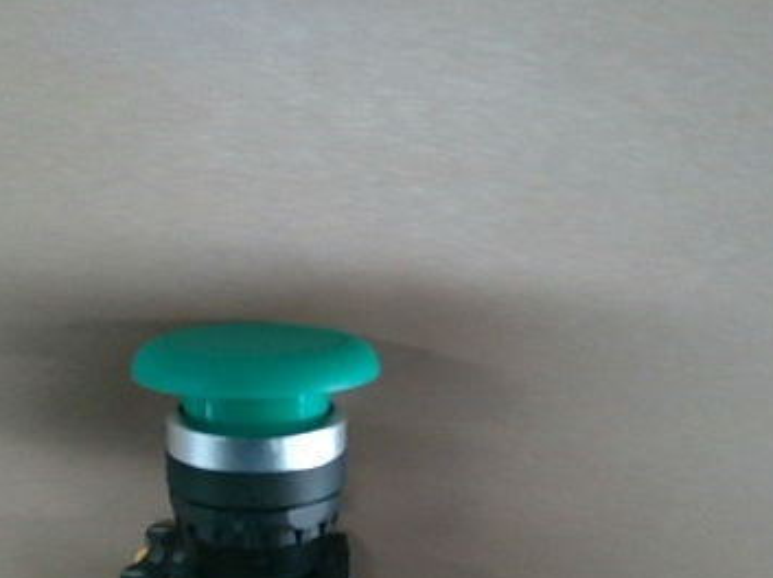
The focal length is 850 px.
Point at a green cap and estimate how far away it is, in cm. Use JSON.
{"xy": [248, 377], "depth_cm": 12.8}
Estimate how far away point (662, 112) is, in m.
0.145
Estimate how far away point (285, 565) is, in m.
0.134
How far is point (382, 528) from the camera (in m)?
0.160
